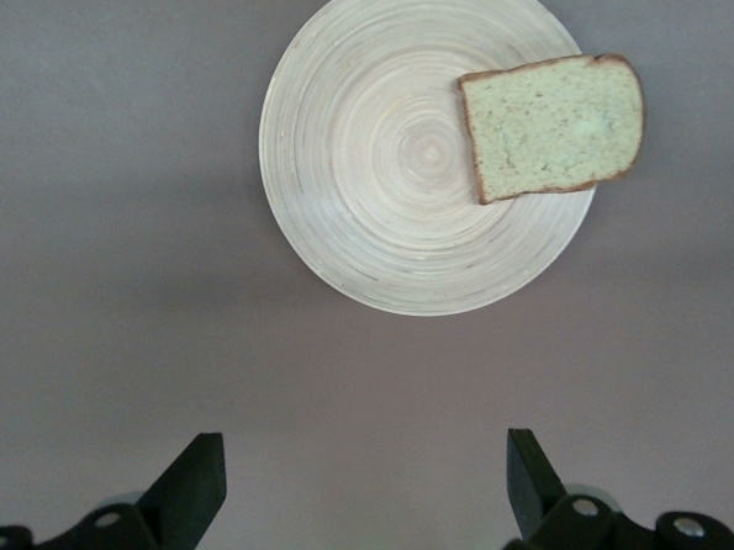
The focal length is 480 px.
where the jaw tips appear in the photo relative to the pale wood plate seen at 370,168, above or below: Below.
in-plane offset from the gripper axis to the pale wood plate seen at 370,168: Left by 0.02 metres, up by 0.12 metres.
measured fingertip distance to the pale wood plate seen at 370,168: 0.33 metres.
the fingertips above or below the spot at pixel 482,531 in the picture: Above.
